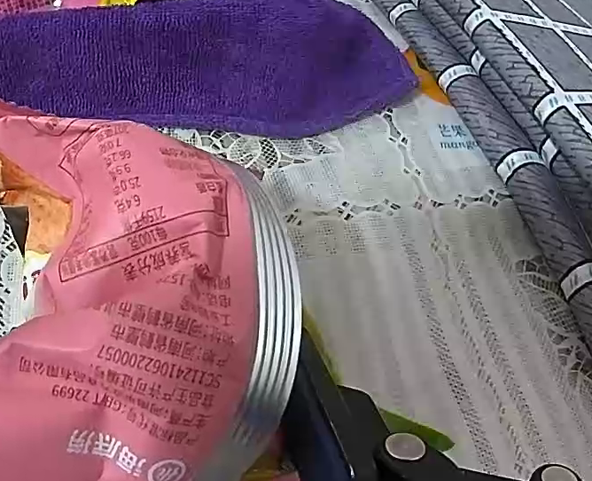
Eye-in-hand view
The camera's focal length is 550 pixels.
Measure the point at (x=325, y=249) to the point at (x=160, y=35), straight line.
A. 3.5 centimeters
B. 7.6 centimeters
B
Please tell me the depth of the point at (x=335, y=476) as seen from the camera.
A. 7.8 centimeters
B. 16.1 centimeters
A
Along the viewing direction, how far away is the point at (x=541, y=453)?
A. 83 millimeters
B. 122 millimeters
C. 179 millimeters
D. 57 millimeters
B
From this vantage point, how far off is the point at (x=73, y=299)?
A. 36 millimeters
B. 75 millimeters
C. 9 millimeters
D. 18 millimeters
B
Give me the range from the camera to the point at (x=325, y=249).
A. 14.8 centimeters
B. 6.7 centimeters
A
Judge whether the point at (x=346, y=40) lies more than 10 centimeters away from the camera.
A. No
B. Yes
B
